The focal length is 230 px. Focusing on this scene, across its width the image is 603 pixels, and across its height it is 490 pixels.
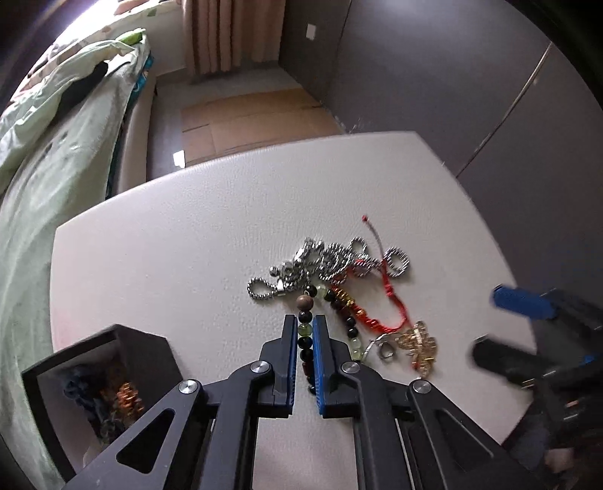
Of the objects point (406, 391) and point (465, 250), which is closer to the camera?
point (406, 391)

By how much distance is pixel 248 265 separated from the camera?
15.1cm

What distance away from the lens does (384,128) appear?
0.690m

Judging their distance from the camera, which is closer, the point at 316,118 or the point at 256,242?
the point at 256,242

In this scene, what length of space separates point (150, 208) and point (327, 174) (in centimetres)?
15.3

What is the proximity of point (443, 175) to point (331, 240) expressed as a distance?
17.1 centimetres

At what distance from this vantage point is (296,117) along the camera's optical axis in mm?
905

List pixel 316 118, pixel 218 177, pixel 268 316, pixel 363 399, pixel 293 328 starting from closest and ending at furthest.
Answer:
pixel 363 399, pixel 293 328, pixel 268 316, pixel 218 177, pixel 316 118

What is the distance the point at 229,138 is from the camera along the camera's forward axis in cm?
80.3

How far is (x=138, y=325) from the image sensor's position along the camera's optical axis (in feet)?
0.401

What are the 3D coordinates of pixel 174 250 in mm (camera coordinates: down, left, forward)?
(-8, 91, 146)

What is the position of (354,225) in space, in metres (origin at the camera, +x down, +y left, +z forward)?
(-0.028, -0.039, 0.174)

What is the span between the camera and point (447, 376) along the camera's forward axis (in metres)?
0.136

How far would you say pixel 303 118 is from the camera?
90.6 cm

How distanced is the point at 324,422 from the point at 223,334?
84mm

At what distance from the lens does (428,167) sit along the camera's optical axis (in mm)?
217

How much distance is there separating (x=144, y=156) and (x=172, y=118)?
455mm

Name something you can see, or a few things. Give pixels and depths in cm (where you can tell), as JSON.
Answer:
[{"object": "red cord", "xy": [388, 286]}, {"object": "black box", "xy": [101, 380]}, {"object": "white desk", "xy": [188, 256], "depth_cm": 14.6}, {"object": "gold butterfly charm", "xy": [420, 346], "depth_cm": 14.2}, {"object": "small silver ring", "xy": [386, 352]}, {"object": "bead bracelet", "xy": [306, 342]}]
